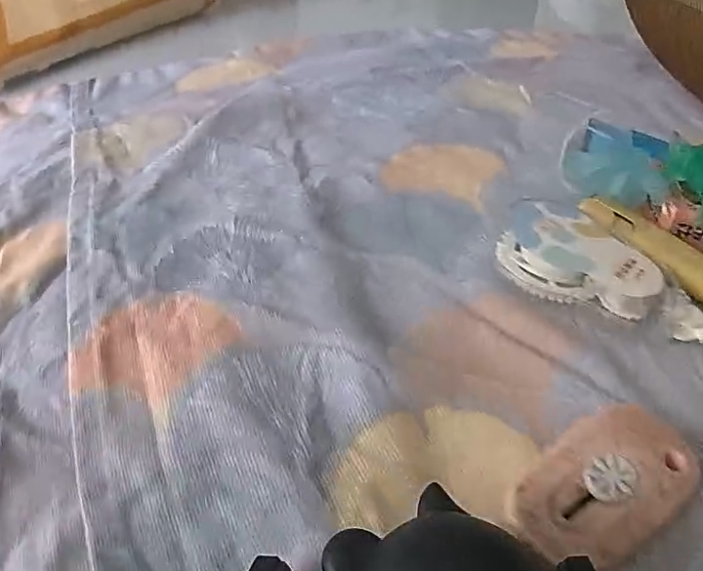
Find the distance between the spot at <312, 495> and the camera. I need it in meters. Its depth is about 0.135 m.
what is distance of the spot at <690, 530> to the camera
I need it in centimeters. Roughly 12.7 cm.
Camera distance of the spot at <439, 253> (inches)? Around 8.1 in.
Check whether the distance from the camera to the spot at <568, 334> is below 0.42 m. yes
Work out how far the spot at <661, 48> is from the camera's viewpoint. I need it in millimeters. The depth is 313 mm.
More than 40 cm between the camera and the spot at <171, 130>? no
